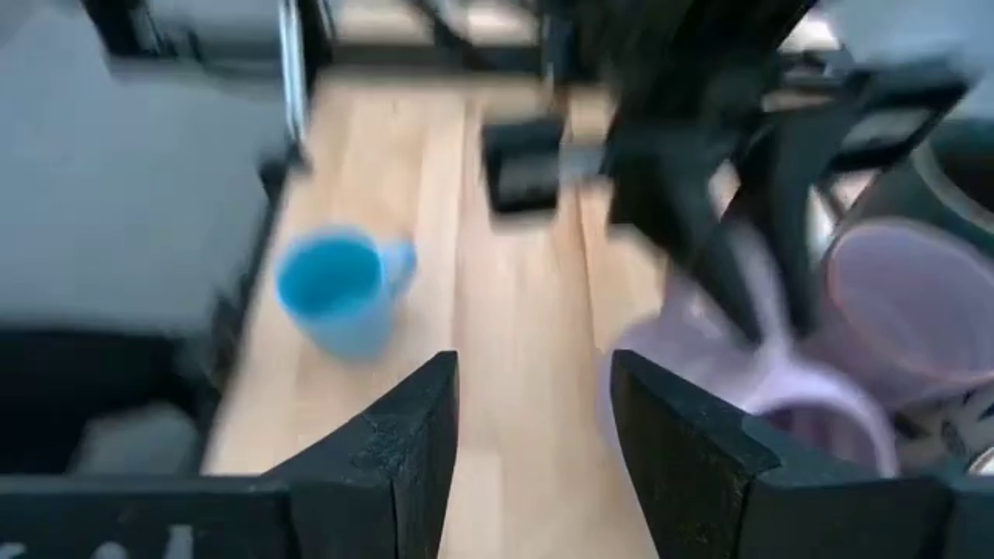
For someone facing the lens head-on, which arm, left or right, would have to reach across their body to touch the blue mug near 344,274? left
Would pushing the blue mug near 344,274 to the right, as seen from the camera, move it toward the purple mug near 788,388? yes
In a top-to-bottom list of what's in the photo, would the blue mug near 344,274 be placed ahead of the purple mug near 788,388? yes
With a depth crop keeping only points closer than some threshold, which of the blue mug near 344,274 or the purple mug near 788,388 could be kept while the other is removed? the purple mug
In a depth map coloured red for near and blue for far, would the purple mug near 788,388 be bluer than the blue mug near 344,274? no
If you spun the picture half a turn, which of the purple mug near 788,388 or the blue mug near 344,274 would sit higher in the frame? the purple mug
